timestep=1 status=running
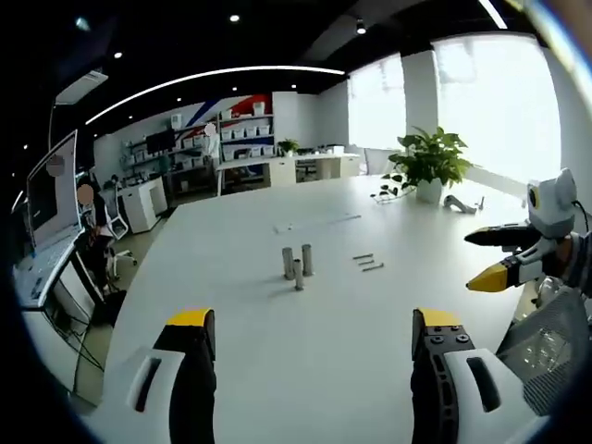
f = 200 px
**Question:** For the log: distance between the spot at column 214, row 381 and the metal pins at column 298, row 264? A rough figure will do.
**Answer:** 1 ft

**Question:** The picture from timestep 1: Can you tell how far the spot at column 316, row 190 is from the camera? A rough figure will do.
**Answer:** 3 ft

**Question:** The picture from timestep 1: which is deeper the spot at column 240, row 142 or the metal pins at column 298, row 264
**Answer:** The spot at column 240, row 142

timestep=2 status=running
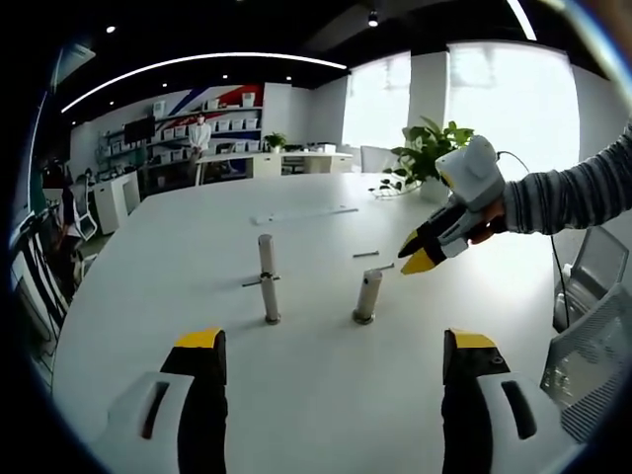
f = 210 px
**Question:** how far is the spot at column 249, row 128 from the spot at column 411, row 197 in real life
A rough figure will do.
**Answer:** 16 ft

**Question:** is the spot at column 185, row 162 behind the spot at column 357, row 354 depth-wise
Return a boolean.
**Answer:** True

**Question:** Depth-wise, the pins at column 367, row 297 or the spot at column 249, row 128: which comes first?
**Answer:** The pins at column 367, row 297

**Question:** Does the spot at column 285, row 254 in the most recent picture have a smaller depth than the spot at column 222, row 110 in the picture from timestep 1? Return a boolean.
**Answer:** True

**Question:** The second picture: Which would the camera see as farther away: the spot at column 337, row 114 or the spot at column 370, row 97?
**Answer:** The spot at column 337, row 114

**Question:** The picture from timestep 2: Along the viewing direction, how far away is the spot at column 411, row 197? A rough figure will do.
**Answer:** 3 ft

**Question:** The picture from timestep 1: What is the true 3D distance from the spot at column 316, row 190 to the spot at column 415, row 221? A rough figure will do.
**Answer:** 2 ft

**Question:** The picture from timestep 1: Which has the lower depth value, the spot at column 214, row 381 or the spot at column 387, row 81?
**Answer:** The spot at column 214, row 381

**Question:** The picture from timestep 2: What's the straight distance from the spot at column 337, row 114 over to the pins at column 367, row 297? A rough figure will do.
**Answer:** 16 ft

